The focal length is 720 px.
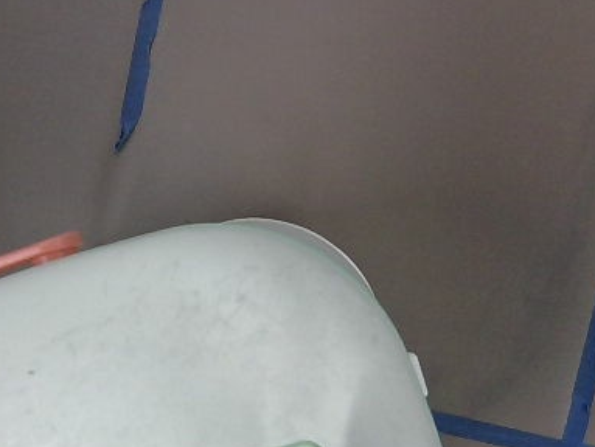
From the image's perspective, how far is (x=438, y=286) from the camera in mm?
354

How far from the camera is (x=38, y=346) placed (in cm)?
17.8

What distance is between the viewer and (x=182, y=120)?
1.173ft

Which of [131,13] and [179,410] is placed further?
[131,13]

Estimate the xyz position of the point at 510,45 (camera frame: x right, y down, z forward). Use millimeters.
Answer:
(100, -84, 347)

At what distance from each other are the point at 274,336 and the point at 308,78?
20.3 cm

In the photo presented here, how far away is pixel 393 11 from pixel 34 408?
0.831 feet

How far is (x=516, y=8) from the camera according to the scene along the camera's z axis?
346 mm

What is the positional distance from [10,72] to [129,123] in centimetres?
6.7

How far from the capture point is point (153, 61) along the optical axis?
0.36 meters

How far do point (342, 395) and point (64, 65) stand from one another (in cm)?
25.4

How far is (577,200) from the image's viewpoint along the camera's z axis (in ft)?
1.14

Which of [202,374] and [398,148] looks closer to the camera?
[202,374]

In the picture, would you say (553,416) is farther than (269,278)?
Yes

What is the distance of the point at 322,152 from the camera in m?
0.35

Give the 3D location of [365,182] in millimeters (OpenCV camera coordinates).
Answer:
(33, -20, 354)

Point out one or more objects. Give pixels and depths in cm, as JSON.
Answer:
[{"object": "lid", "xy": [118, 413], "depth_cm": 17.5}]

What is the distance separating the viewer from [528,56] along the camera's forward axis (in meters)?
0.35
